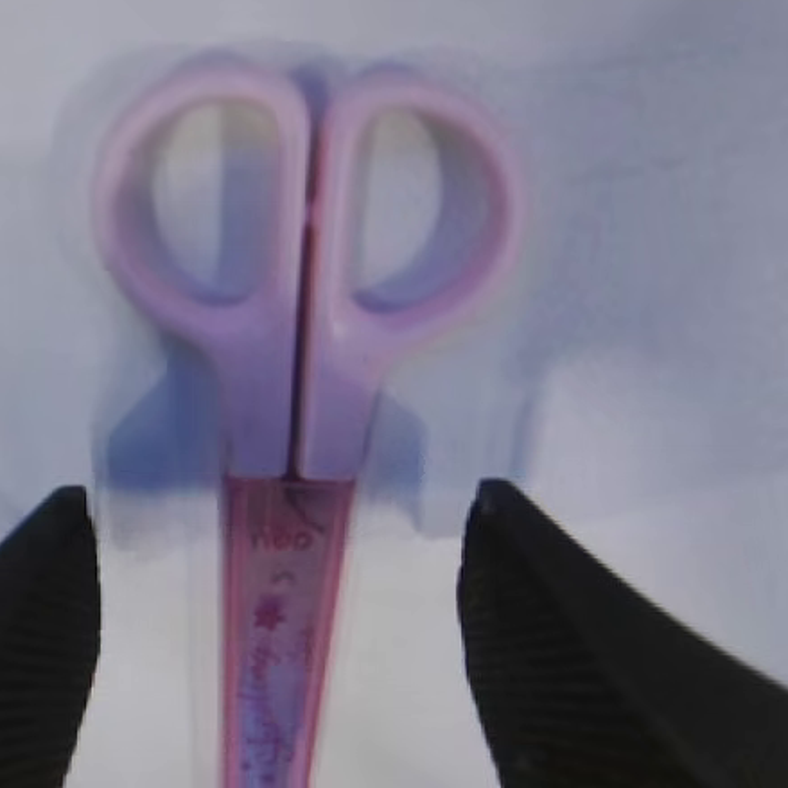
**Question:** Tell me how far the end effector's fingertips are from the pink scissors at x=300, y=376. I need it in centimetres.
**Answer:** around 1.9 cm

